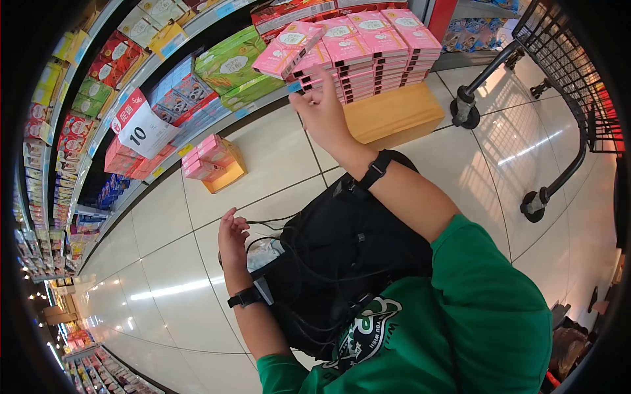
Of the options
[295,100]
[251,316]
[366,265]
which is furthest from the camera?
[366,265]

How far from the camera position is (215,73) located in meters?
0.409

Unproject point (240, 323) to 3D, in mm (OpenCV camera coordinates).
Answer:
(-183, 268, 368)

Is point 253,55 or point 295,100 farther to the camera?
point 253,55

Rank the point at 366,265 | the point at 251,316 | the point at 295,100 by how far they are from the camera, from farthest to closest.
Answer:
1. the point at 366,265
2. the point at 251,316
3. the point at 295,100

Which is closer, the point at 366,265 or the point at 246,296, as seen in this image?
the point at 246,296

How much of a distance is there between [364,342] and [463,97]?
27.09 inches

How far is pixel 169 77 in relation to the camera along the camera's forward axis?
0.364 m

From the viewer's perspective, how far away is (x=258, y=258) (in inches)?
23.39

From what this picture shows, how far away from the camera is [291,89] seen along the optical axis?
56.5 cm

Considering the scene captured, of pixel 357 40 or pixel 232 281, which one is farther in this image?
pixel 232 281

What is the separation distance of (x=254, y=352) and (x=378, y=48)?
703 millimetres

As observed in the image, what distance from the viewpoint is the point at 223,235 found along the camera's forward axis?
0.418 m

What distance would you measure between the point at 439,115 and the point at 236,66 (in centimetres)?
59.0

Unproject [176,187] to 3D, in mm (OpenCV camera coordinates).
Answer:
(-859, -97, 960)

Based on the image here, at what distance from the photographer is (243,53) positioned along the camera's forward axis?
38.1cm

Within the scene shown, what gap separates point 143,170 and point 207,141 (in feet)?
1.246

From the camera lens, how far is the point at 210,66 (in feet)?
1.251

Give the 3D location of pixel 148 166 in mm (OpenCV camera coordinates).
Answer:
(-713, -151, 590)

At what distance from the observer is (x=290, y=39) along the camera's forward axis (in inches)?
12.14

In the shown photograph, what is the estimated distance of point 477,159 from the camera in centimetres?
55.3

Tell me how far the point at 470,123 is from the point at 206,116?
0.894 metres

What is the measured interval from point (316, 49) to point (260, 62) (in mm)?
118
